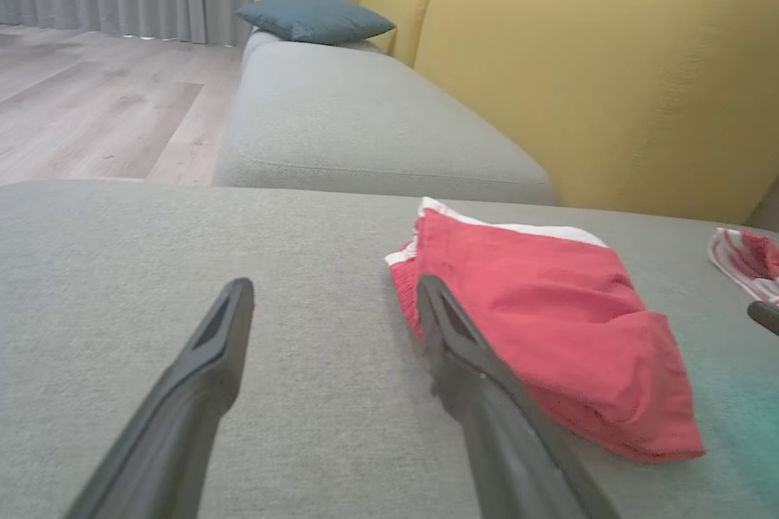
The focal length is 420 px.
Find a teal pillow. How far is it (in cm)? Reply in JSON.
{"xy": [311, 16], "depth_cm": 152.4}
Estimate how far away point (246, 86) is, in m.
0.951
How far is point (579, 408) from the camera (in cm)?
20.5
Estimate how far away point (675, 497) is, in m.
0.194
